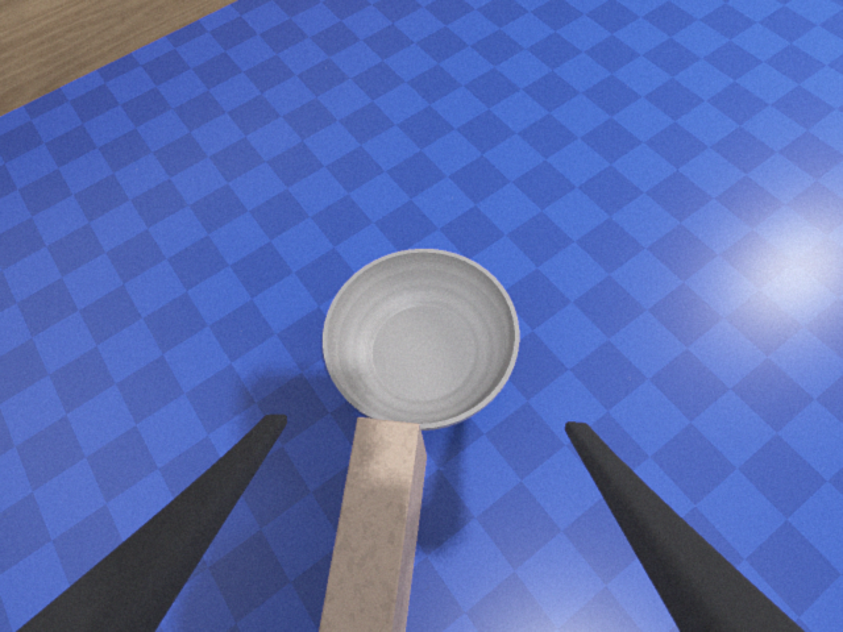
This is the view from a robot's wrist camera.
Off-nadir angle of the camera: 26 degrees
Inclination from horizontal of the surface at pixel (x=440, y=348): 0 degrees
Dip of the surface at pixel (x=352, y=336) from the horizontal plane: 40 degrees
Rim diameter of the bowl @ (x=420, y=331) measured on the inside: 0.102 m
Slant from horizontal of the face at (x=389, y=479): 0 degrees
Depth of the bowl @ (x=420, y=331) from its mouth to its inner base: 0.027 m
